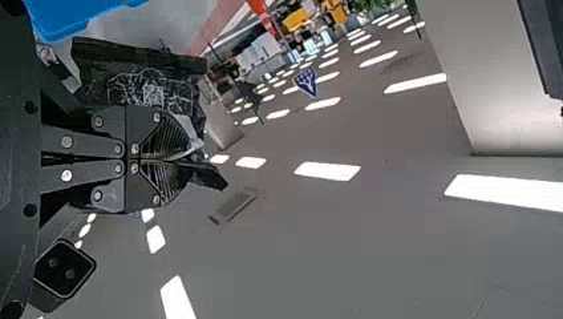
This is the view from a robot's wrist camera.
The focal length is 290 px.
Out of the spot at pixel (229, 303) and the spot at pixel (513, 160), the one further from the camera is the spot at pixel (229, 303).
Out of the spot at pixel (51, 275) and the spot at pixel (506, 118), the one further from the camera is the spot at pixel (506, 118).
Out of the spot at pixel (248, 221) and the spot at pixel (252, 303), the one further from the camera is the spot at pixel (248, 221).
